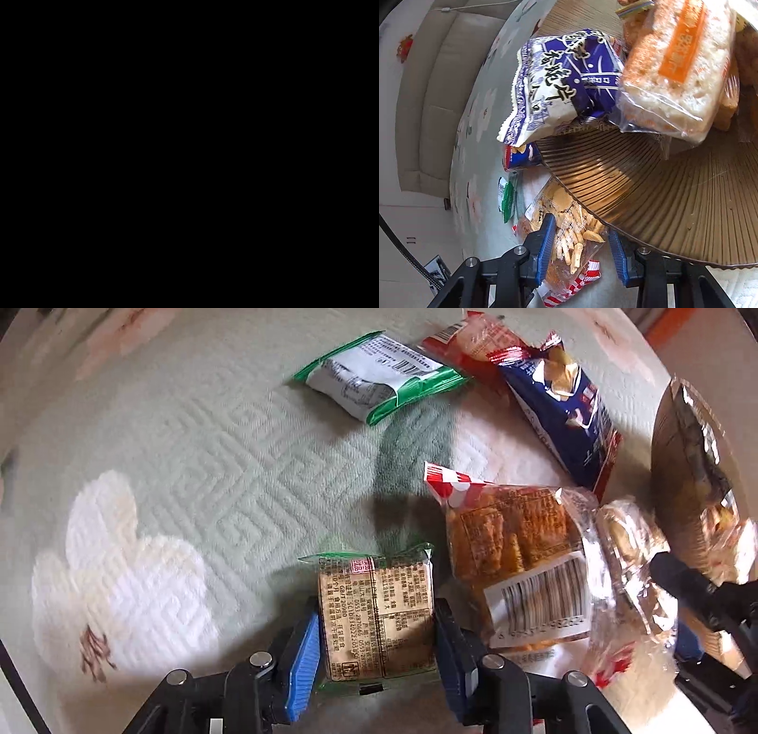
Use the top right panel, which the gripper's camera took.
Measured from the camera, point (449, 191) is 129 cm away.
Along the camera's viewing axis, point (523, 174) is 25 cm out.
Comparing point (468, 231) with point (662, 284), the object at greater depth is point (468, 231).
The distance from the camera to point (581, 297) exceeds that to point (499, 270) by 8 cm.
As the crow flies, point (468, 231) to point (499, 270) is 70 cm.
